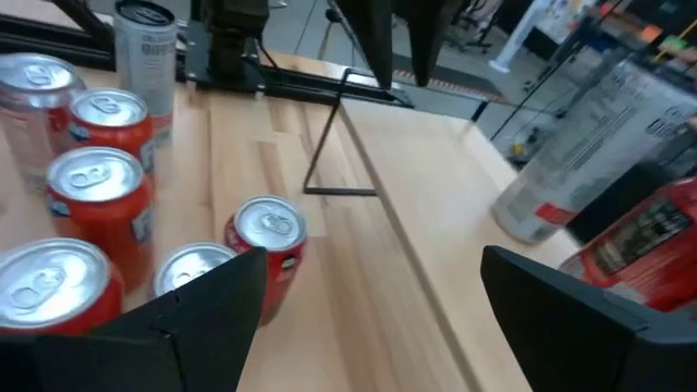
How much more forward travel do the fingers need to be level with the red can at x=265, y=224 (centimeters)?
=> 14.6
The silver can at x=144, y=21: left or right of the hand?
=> left
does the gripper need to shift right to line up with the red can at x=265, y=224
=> No.
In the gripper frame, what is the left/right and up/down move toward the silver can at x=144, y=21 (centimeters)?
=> 21.3 to the left, then 9.8 up
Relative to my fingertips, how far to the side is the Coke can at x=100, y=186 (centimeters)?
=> 17.9 to the left
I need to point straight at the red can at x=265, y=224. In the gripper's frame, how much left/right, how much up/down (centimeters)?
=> 7.1 to the left, then 5.7 down
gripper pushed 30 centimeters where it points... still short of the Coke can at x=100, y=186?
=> No.
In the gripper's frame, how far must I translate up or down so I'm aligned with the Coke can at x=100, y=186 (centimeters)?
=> 2.2 down
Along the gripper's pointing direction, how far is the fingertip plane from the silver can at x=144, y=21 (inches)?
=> 11.6
